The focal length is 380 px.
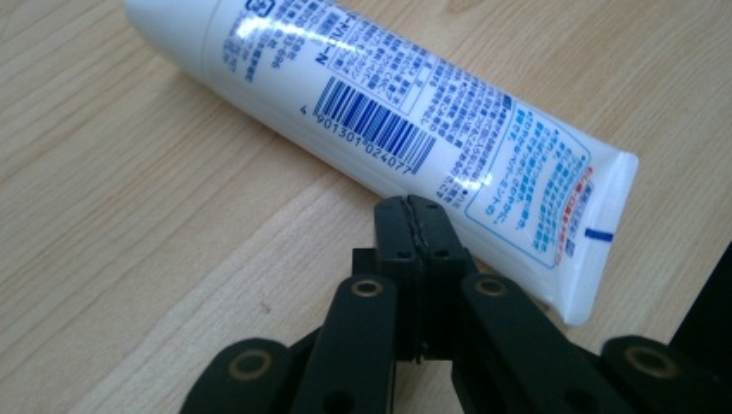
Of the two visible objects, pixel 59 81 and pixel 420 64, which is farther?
pixel 59 81

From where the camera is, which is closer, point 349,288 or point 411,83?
point 349,288

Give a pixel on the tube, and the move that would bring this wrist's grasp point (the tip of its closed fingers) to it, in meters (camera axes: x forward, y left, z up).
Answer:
(406, 112), offset (-0.012, -0.001, 0.033)

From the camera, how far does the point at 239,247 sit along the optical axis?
11.6 centimetres

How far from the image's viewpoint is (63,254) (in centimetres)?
11.1

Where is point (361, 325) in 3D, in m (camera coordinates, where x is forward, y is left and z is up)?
(0.061, 0.001, -0.019)

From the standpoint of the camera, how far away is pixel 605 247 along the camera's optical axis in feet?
0.354

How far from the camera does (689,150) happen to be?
5.40 inches

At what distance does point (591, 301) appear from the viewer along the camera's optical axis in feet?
0.354

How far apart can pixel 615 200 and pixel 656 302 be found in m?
0.042

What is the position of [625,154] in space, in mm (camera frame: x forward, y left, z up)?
(112, -78, 16)

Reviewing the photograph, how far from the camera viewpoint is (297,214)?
120mm

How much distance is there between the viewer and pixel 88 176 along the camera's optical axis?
0.387 feet

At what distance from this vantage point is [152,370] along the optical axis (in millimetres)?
104

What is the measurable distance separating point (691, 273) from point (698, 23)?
4.18 inches

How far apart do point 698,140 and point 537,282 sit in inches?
3.65

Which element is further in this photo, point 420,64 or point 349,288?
point 420,64

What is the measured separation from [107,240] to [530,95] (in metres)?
0.151
